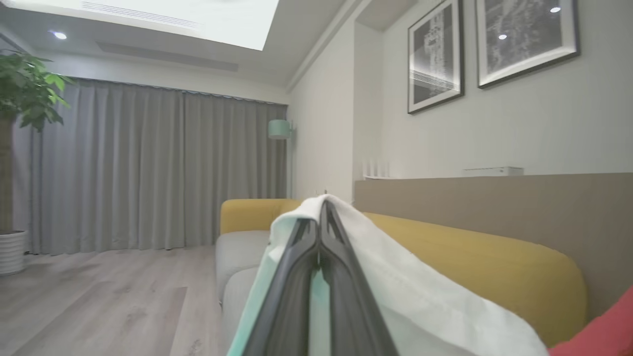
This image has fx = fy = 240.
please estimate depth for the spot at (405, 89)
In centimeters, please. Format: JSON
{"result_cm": 173.1}

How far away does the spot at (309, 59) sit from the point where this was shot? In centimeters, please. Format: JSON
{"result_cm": 264.4}

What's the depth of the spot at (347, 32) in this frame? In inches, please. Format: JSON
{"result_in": 76.9}

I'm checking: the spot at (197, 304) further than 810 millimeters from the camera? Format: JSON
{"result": true}

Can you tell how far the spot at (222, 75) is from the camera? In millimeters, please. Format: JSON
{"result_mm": 3184}

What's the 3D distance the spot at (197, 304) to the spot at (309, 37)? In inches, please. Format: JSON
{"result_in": 101.6}

